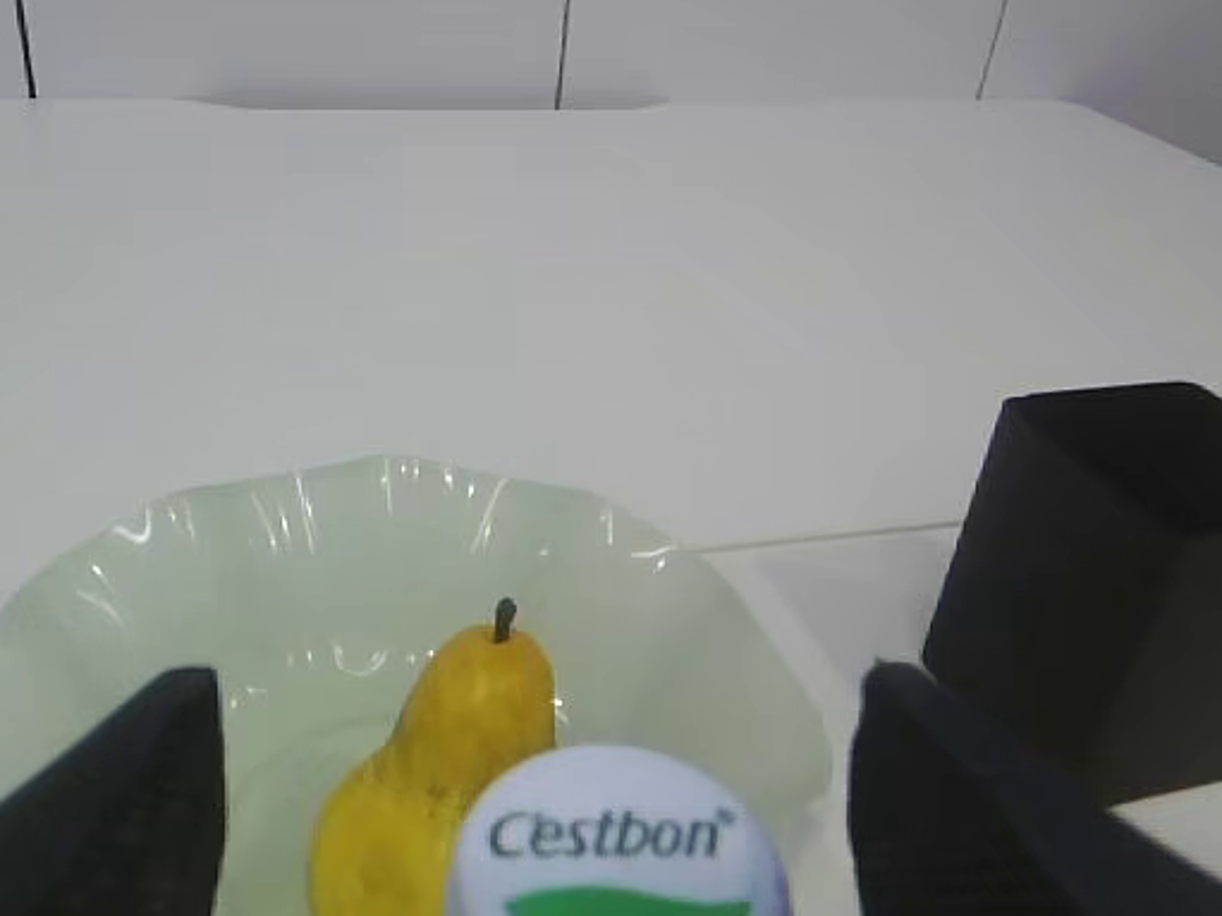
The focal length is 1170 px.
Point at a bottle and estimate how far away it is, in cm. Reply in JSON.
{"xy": [620, 910], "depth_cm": 10.3}
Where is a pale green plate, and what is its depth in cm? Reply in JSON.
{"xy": [312, 584], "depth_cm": 37.4}
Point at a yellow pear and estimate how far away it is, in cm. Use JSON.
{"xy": [477, 716], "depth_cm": 25.6}
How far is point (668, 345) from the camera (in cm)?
60.2
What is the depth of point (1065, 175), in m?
0.890
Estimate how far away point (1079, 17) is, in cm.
105.6
